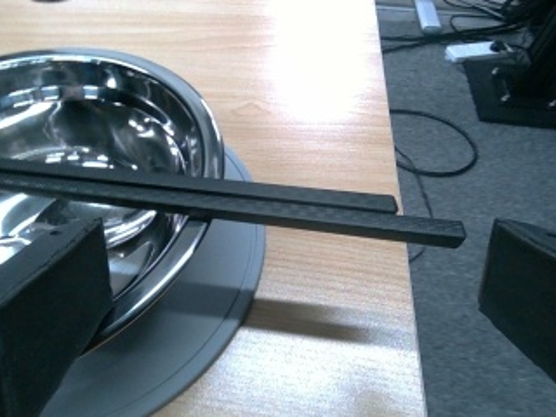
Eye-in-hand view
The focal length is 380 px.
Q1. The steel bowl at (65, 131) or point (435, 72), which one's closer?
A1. the steel bowl at (65, 131)

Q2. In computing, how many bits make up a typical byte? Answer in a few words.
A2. Eight bits

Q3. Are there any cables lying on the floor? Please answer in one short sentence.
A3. Yes, there are dark cables on the floor beside the table.

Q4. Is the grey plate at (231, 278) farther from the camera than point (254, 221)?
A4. yep

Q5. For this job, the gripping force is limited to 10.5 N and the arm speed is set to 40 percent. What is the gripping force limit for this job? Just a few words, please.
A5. 10.5 N

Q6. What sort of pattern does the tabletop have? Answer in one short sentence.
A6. The tabletop has a light wood-grain pattern.

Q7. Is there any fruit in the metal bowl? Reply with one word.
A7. No

